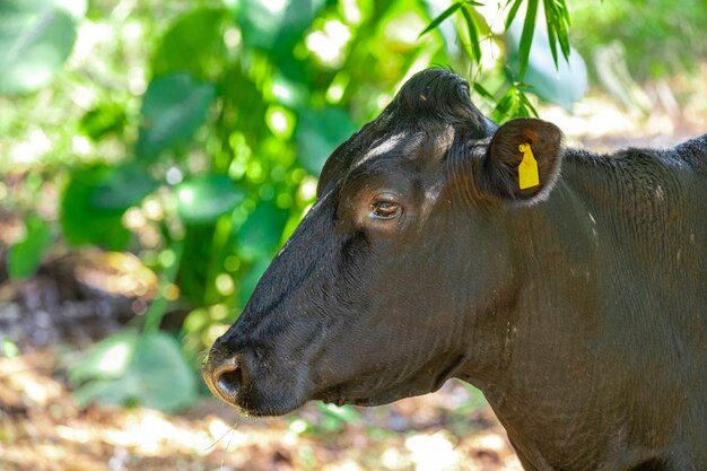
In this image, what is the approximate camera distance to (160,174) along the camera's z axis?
47.4 feet

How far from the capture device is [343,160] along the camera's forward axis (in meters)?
6.11

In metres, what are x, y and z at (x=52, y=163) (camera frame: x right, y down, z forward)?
(-2.26, -0.54, 17.89)

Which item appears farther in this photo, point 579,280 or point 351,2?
point 351,2

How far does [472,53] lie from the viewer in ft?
22.6

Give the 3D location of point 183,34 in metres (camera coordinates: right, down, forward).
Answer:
(-1.02, -1.21, 14.34)

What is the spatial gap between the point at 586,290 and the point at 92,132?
9349mm

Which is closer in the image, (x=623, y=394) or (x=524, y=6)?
(x=623, y=394)

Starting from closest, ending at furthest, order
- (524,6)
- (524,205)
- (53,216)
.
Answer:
(524,205)
(524,6)
(53,216)

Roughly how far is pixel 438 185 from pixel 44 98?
1378 cm

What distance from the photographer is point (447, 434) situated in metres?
12.2

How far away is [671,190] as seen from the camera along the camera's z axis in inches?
252

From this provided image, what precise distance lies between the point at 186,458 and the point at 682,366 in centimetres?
560

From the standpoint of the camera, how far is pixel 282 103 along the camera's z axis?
42.8 ft

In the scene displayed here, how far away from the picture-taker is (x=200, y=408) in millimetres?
12852

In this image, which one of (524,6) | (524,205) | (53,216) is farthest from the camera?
(53,216)

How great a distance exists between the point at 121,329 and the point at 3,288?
2.94ft

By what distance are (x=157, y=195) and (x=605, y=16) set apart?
30.8ft

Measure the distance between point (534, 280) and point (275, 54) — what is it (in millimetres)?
6875

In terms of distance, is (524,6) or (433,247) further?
(524,6)

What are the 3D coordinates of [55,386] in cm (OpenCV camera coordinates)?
(-164, 83, 1311)

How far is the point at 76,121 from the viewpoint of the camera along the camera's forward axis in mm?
17016

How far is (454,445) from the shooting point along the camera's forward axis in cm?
1174
